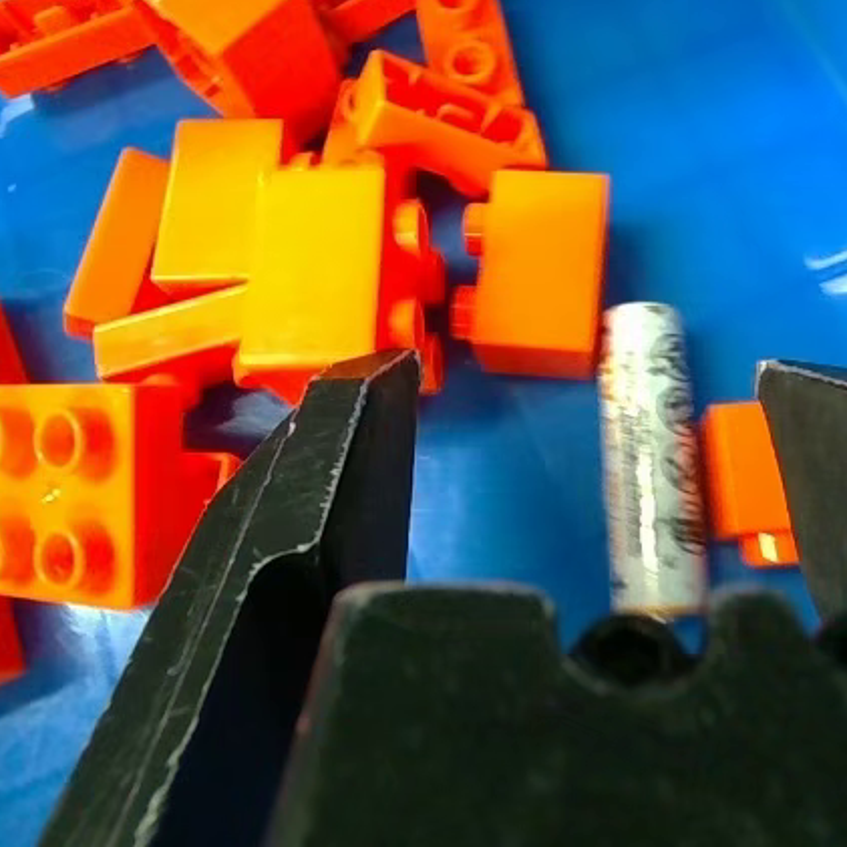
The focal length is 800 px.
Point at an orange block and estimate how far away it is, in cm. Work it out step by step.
Pixel: (743, 479)
Edges: (725, 402), (760, 566)
Span in the image = √((760 - 725)² + (566 - 402)²) = 168 px
Real span ≈ 2.4 cm
Distance from the camera = focal length × real span / span in the image = 800 × 2.4 / 168 = 11.4 cm
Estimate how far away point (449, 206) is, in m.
0.14
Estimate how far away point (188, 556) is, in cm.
6.6
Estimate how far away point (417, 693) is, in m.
0.05
